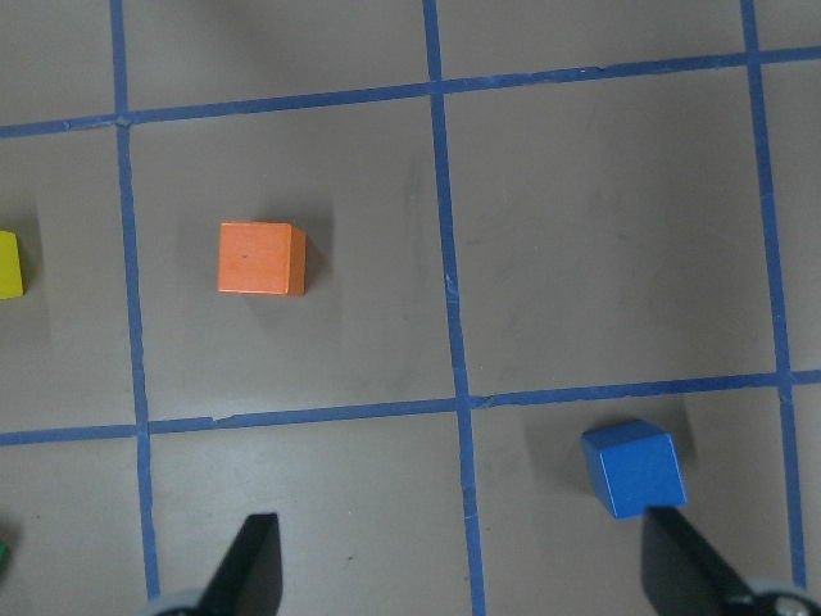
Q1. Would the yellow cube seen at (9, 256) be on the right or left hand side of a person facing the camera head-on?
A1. right

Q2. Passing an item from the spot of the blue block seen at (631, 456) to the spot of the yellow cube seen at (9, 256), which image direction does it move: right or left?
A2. left

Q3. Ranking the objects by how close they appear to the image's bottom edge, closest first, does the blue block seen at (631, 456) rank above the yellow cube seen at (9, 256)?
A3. yes

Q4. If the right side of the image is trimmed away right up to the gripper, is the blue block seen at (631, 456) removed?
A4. yes

